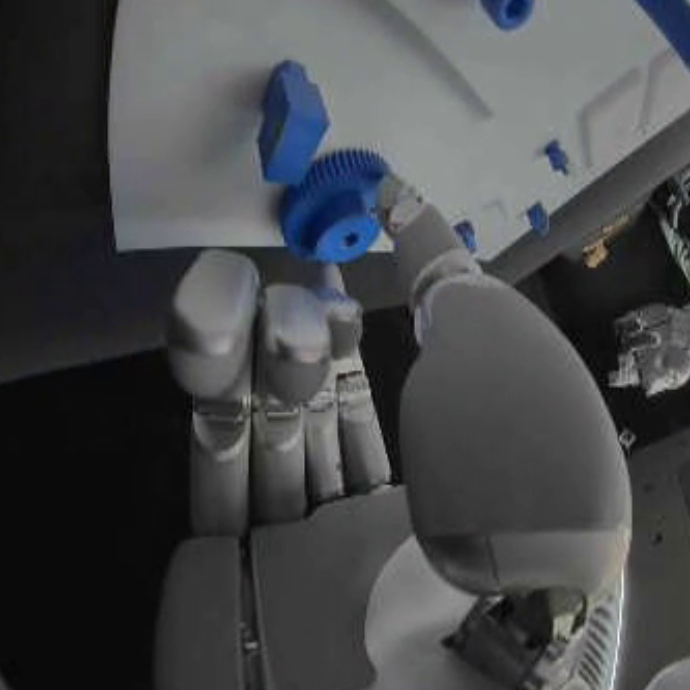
Question: What's the distance from my viewpoint to the round blue toothed gear at [332, 206]? Reply in plain English.
Answer: The round blue toothed gear at [332, 206] appears at a camera distance of 4.6 inches.

Question: Is it the case that the spot at [278, 135] is closer to the camera than the spot at [222, 202]?
Answer: Yes

Question: Please tell me the depth of the spot at [257, 104] as seen from the camera. Reply in plain English.
Answer: The estimated depth of the spot at [257, 104] from the camera is 3.1 inches.

Question: I'd like the distance from the camera to the spot at [361, 117]. Reply in plain English.
Answer: From where the picture was taken, the spot at [361, 117] is about 3.8 inches away.

